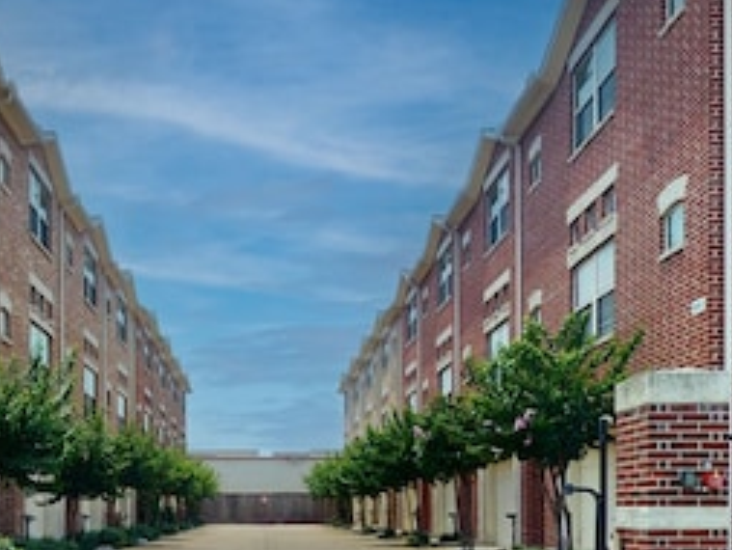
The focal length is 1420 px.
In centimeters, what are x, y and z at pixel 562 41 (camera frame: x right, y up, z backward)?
(357, 426, -2630)

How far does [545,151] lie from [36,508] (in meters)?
14.1

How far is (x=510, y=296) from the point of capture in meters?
33.5

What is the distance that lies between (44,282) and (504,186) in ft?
38.6

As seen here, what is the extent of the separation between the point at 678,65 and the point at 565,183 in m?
8.12

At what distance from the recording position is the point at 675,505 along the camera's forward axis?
1260cm

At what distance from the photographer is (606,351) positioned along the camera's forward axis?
21.7 metres

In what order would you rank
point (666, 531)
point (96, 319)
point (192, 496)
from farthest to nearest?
point (192, 496) > point (96, 319) > point (666, 531)

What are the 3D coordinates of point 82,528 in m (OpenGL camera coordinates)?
(-7.69, -6.87, -38.23)

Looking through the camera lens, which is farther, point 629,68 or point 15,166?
point 15,166

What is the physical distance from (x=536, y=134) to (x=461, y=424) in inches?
306

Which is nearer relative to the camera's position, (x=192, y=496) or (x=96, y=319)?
(x=96, y=319)

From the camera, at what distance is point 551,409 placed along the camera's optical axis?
19730mm

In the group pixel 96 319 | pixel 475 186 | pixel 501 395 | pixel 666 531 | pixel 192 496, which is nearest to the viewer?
pixel 666 531

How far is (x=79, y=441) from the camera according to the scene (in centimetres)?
2747

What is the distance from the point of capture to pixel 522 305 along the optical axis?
1266 inches

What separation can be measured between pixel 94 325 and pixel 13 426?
83.5 feet

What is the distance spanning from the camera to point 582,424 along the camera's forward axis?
786 inches

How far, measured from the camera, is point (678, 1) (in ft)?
63.5

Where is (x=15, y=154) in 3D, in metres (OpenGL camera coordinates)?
(-7.93, 2.72, -31.64)

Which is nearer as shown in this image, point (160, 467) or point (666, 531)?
point (666, 531)

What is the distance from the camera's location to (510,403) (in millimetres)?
20219

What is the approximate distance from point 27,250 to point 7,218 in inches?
102
